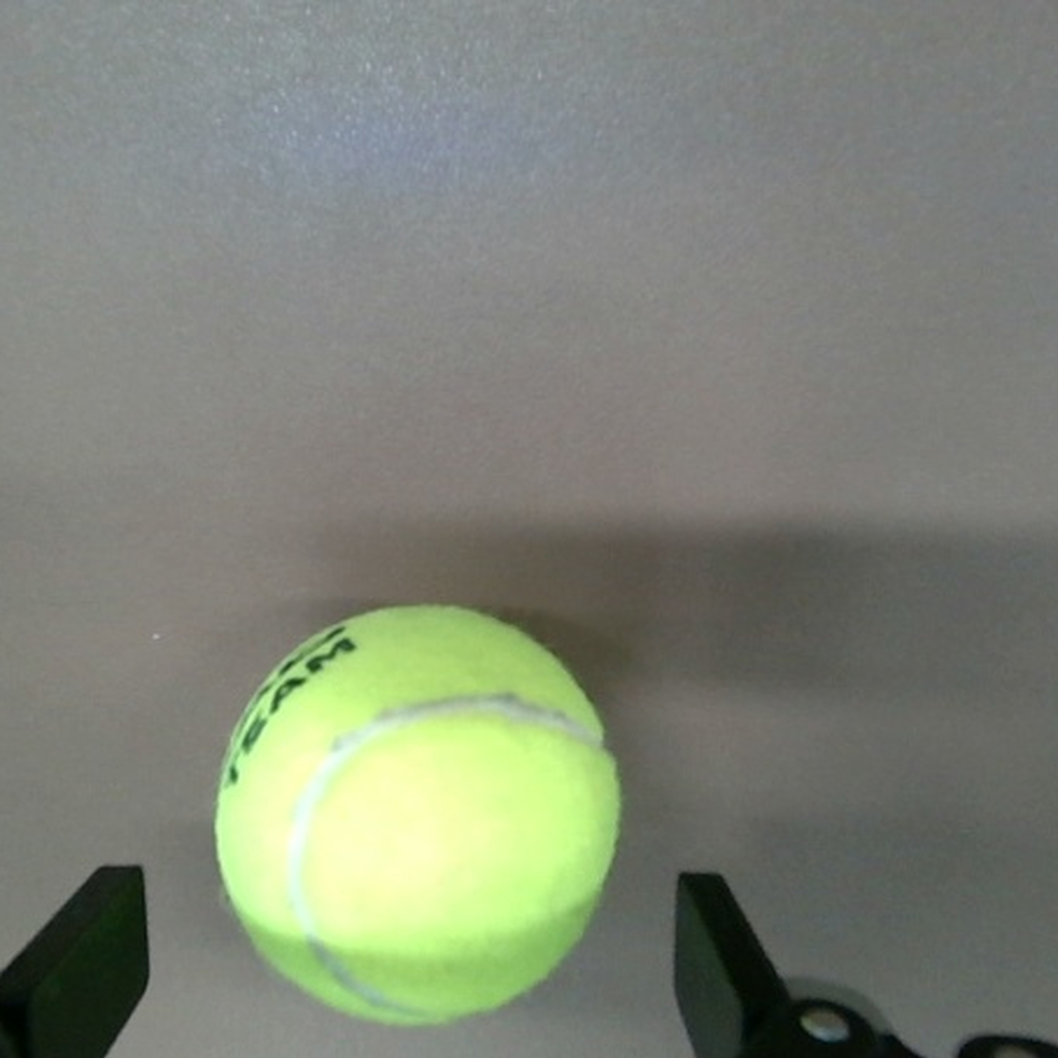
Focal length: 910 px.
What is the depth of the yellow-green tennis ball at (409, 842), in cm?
13.0
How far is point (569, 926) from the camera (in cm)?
12.8
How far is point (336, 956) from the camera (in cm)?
12.2
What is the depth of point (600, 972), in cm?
17.5
